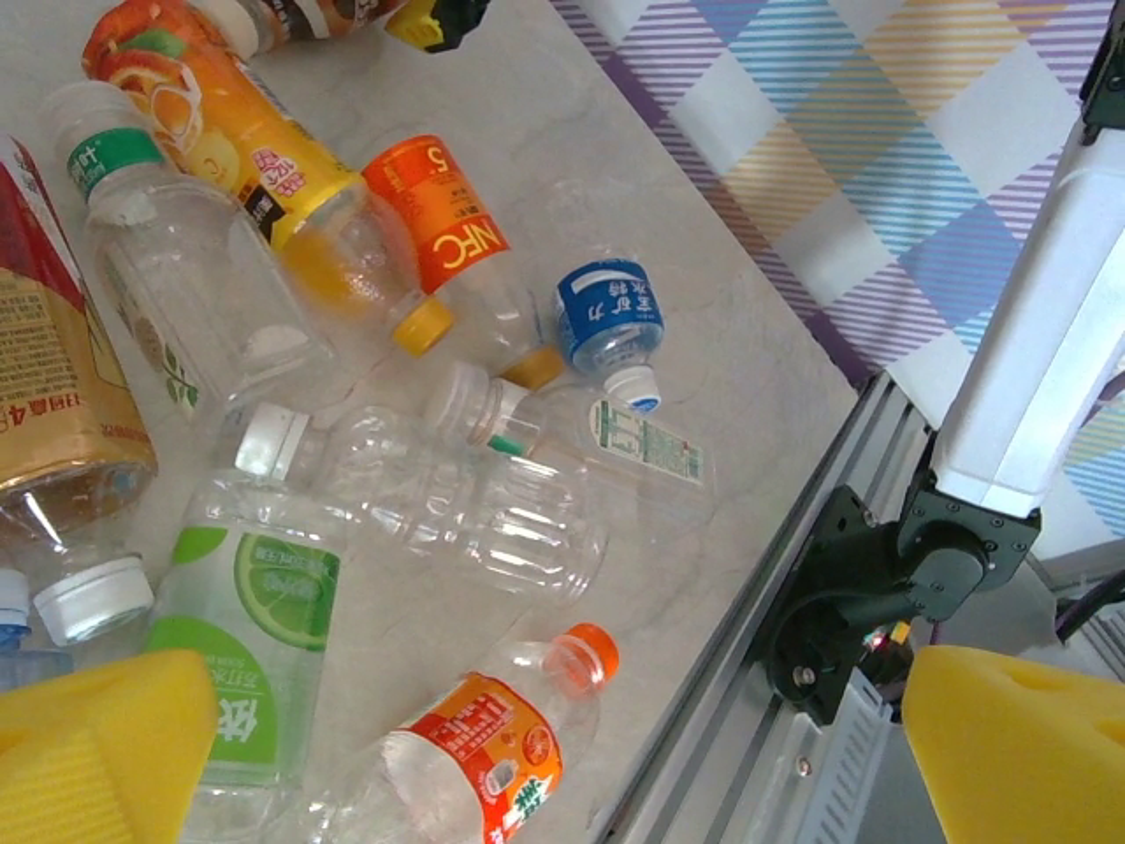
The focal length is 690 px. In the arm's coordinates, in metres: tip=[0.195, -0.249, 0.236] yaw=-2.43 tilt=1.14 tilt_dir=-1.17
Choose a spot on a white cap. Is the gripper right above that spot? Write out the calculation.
White cap: at (92, 602)
Spot straight below the gripper: (252, 798)
Gap right in the picture ~ -0.059 m
Gap up in the picture ~ 0.052 m
Picture right, in the arm's axes = (cos(yaw), sin(yaw)) = (cos(-2.43), sin(-2.43)) = (-0.757, -0.653)
Picture up, in the arm's axes = (-sin(yaw), cos(yaw)) = (0.653, -0.757)
Move = gap right * picture right + gap up * picture up = -0.059 * (-0.757, -0.653) + 0.052 * (0.653, -0.757) = (0.079, -0.001) m
New position = tip + move = (0.195, -0.249) + (0.079, -0.001) = (0.274, -0.250) m
Length of the move = sqrt(0.079**2 + (-0.001)**2) = 0.079 m
Lined up (within 0.02 m)? 0.079 >= 0.02, so no
